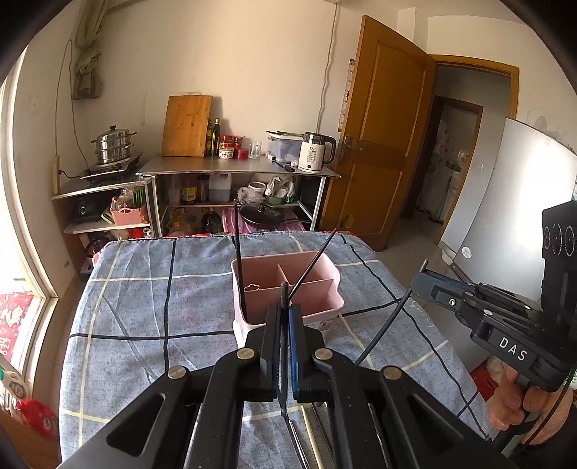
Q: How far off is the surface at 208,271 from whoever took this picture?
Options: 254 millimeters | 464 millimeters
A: 464 millimeters
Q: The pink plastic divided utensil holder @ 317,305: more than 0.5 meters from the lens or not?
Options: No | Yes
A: No
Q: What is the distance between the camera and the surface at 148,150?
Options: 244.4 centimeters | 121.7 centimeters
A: 121.7 centimeters
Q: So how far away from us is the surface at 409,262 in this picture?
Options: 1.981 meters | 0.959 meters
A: 1.981 meters
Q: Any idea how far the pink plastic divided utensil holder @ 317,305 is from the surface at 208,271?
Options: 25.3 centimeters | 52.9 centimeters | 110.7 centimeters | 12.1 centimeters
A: 25.3 centimeters
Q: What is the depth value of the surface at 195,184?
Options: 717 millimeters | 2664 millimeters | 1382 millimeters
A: 1382 millimeters
